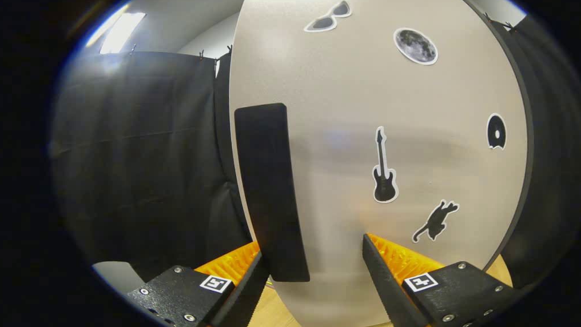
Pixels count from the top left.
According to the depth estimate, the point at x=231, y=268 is ten centimetres from the camera.
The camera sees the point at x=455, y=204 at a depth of eleven centimetres.
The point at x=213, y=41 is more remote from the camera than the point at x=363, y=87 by ninety centimetres.
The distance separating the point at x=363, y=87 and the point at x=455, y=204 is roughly fourteen centimetres.
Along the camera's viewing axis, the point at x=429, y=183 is eleven centimetres out.
